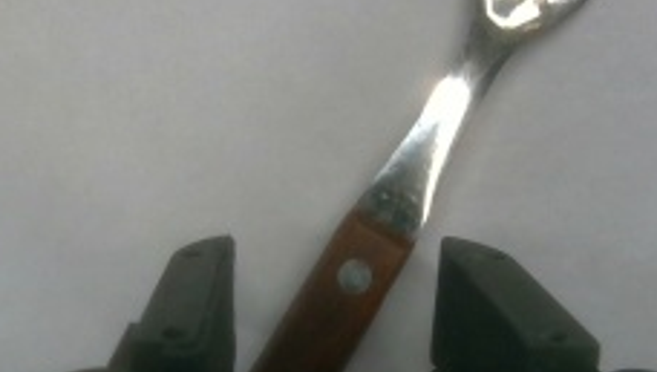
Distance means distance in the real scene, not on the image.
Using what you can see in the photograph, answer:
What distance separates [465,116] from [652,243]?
1.64 inches

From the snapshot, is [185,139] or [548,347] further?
[185,139]

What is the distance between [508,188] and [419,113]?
22 mm

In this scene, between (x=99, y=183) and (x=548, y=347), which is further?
(x=99, y=183)

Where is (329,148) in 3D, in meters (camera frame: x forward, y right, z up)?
(0.122, 0.000, 0.007)

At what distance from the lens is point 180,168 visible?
4.76 inches

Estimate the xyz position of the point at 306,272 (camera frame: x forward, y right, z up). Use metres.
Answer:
(0.119, -0.004, -0.017)

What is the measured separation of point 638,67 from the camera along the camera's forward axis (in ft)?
0.40

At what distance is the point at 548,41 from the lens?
0.405ft

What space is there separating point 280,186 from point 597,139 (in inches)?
2.35

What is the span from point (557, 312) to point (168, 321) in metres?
0.05

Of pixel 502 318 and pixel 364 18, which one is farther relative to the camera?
pixel 364 18

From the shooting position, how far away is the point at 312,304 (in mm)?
110

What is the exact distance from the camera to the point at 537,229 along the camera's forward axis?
12.0cm

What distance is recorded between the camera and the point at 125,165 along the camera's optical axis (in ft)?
0.40

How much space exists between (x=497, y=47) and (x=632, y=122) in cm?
2.9

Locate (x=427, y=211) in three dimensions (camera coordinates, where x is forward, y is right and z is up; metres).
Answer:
(0.118, 0.018, -0.005)

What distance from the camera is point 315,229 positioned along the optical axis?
12.0 cm

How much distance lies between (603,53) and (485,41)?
0.072 ft

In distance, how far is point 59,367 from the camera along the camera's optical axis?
117mm

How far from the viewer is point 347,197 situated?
0.396 ft
